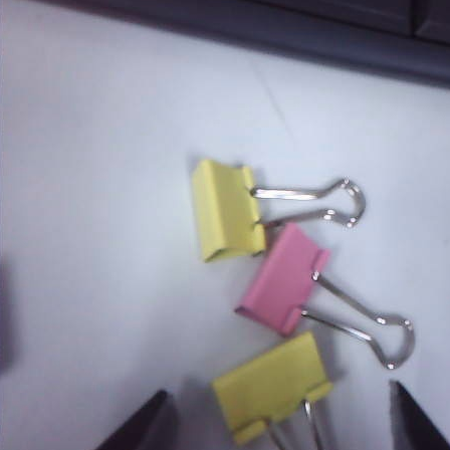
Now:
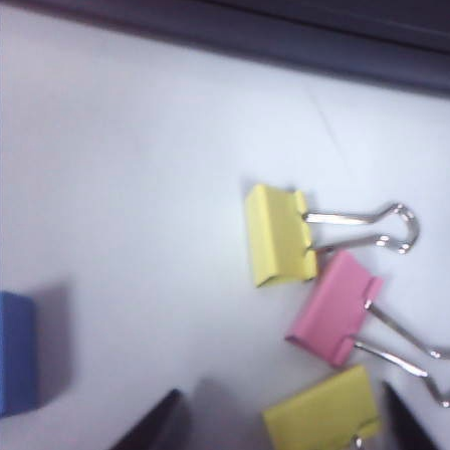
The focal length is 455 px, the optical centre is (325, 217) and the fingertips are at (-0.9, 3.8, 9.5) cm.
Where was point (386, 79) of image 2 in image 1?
[331, 58]
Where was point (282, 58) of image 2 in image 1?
[227, 35]
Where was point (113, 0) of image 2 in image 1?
out of view
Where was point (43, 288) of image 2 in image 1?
out of view
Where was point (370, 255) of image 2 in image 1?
[317, 229]
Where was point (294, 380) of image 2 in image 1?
[244, 349]
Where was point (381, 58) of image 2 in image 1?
[326, 37]
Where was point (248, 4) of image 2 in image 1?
out of view
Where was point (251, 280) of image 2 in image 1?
[199, 255]
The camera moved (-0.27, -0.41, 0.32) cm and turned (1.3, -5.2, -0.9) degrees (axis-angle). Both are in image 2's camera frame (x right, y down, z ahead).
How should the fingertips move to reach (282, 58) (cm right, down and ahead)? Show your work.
Match in image 1: (227, 35)
Lens distortion: small
With the camera's turn undone = (227, 35) rotated by (-1.3, 5.2, 0.9) degrees = (273, 48)
Disparity in y = 48 − 58 = -10 px
Pixels from centre = 48 − 217 = -169 px
Depth = (focal length × move down − pixels from centre × move ahead) / disparity = (455 × (-0.41) − (-169) × 0.32) / (-10) = (-186.55 − (-54.08)) / (-10) = -132.47 / (-10) = 13.2 cm
Right of the camera = (x − centre x) × depth / focal length = (282 − 325) × 13.2 / 455 = -1.2 cm
Down from the camera = (y − centre y) × depth / focal length = (58 − 217) × 13.2 / 455 = -4.6 cm
Offset = (right, down, depth) − fingertips = (-1.2, -4.6, 13.2) − (-0.9, 3.8, 9.5) = (-0.3, -8.4, 3.7) cm
If I closed now, would that point be between the fingertips? no
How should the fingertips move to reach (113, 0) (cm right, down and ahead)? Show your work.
Match in image 1: out of view, so can't triangulate
Depth by eye ≈ 12.5 cm
Right of the camera = (x − centre x) × depth / focal length = (113 − 325) × 12.5 / 455 = -5.8 cm
Down from the camera = (y − centre y) × depth / focal length = (0 − 217) × 12.5 / 455 = -6.0 cm
Offset = (right, down, depth) − fingertips = (-5.8, -6.0, 12.5) − (-0.9, 3.8, 9.5) = (-4.9, -9.8, 3.0) cm
If I closed now, would that point be between the fingertips? no
